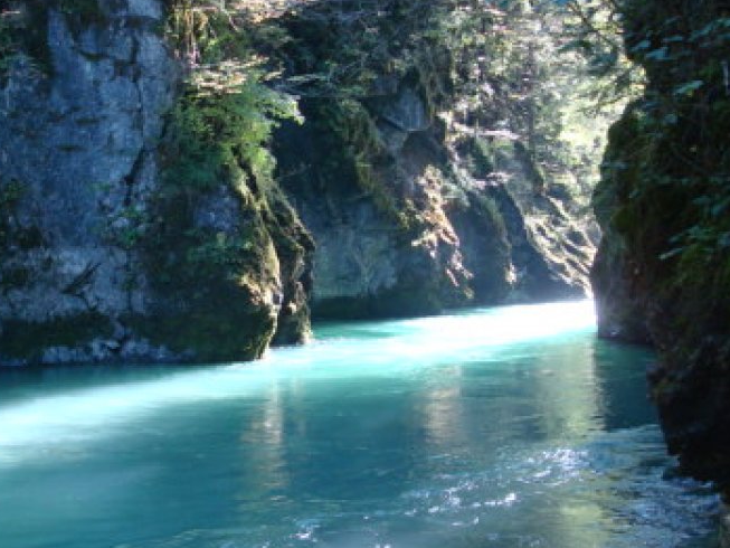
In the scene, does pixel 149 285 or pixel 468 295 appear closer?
pixel 149 285

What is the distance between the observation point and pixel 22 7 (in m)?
15.0

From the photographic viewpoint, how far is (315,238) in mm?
22760

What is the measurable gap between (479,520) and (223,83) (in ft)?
35.5

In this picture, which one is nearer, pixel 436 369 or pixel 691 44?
pixel 691 44

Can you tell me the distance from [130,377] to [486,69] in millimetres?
16251

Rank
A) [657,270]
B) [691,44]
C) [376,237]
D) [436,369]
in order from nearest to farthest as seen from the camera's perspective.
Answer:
[691,44], [657,270], [436,369], [376,237]

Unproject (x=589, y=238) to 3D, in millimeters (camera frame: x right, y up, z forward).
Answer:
(7037, 1122, 32220)

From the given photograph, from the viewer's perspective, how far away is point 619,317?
16.9 metres

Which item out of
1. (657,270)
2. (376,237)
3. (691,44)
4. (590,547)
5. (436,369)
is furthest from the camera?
(376,237)

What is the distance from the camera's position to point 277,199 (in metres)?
18.1

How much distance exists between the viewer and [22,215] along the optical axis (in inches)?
588

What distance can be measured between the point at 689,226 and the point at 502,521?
113 inches

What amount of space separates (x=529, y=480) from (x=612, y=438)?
6.08ft

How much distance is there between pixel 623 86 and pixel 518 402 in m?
6.81

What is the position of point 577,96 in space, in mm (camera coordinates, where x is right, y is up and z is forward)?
(5771, 4878, 27870)

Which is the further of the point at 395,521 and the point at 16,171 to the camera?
the point at 16,171

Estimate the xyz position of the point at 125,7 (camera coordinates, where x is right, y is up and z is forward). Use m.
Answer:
(-3.92, 4.39, 15.74)

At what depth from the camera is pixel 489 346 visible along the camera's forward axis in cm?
1749

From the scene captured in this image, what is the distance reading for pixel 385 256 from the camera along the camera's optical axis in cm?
2378

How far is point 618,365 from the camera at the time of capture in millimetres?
14389

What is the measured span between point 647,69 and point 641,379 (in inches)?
332

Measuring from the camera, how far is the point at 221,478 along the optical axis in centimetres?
820
